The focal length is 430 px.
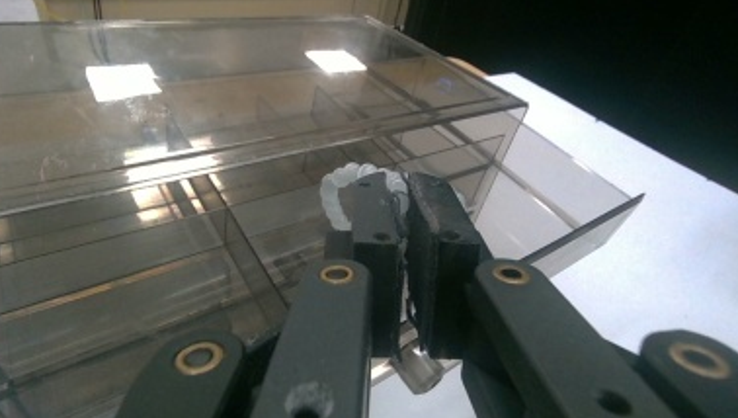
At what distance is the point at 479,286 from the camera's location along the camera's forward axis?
7.3 centimetres

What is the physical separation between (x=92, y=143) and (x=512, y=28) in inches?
48.32

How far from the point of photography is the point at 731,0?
0.825 m

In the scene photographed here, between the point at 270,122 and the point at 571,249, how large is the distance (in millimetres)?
116

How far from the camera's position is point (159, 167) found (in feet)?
0.392

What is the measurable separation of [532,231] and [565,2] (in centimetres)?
104.9

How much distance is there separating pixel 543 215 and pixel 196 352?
183 mm

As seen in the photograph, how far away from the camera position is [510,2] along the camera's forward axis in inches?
44.70

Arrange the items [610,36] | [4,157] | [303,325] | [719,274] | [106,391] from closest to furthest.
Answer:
[303,325] < [4,157] < [106,391] < [719,274] < [610,36]

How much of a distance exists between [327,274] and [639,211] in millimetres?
369

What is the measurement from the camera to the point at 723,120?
0.890 meters

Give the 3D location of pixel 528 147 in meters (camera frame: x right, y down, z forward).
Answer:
(0.077, -0.030, 0.209)

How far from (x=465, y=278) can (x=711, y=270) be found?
33.2cm

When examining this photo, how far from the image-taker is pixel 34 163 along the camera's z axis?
11.1cm

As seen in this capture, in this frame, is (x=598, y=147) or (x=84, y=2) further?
(x=84, y=2)

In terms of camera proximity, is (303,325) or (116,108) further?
(116,108)

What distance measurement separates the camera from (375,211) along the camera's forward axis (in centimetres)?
9.5

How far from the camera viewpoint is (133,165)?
0.118 metres

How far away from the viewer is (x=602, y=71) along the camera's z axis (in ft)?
3.368

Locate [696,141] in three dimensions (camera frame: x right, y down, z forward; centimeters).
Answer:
(70.6, -14.6, 93.3)

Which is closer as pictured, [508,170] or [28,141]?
[28,141]

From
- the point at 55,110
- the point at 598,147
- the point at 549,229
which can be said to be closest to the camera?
the point at 55,110

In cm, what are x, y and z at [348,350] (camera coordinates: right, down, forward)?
(-0.3, 1.9, 5.7)
